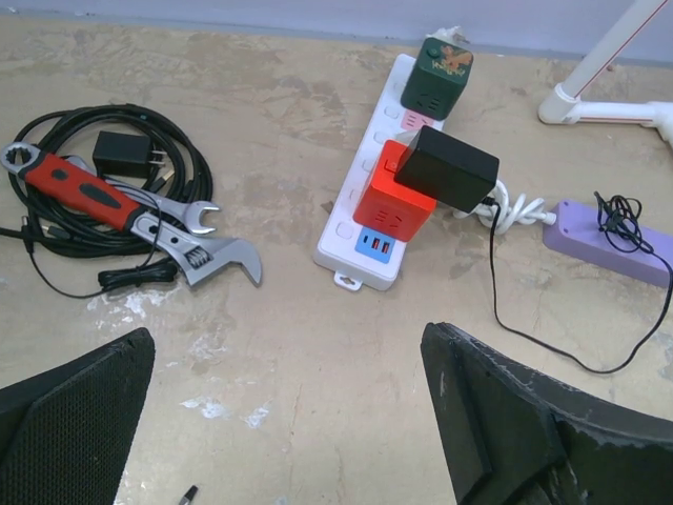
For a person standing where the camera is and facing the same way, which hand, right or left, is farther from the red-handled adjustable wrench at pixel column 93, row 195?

right

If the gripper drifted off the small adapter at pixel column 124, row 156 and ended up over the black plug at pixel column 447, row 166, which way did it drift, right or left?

right

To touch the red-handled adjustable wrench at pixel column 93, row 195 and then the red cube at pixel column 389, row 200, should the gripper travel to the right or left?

right

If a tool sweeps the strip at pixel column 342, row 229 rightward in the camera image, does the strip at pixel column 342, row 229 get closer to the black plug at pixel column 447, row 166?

yes

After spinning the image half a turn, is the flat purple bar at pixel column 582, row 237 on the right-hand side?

no

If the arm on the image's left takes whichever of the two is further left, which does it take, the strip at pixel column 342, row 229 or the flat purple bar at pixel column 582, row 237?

the strip

